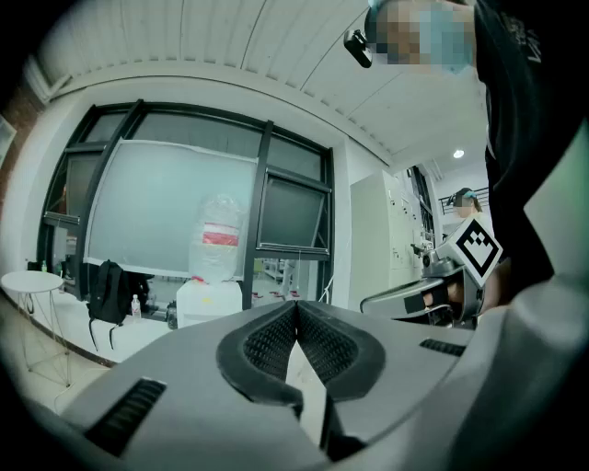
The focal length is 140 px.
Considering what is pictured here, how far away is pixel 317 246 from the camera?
5.485 feet

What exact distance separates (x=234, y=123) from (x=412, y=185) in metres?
4.019

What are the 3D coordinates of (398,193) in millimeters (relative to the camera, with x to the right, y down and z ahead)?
(1078, -437, 1232)

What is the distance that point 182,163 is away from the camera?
1.073m

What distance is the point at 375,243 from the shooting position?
1.182 m

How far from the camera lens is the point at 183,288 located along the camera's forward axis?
553mm

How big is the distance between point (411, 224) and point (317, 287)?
4.518 ft

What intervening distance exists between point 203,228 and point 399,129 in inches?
109.90

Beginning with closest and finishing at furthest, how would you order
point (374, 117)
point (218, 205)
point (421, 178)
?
point (218, 205), point (374, 117), point (421, 178)

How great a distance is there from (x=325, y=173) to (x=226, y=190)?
129.1cm

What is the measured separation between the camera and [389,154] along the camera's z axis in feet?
6.919

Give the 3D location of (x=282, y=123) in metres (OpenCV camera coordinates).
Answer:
(-0.165, -1.415, 1.479)

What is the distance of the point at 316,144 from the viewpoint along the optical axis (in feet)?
5.787

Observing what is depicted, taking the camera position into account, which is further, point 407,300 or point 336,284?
point 336,284

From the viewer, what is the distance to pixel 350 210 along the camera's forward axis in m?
1.478

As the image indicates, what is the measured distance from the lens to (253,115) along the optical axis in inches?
53.11

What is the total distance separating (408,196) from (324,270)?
136.3 centimetres

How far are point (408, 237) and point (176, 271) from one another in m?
2.279

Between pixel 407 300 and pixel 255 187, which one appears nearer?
pixel 407 300

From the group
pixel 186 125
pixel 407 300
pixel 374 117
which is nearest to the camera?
pixel 407 300

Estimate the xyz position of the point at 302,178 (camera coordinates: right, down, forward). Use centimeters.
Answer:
(7.4, -67.3, 156.0)

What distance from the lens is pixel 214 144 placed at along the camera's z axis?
126.1cm

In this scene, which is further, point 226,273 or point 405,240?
point 405,240
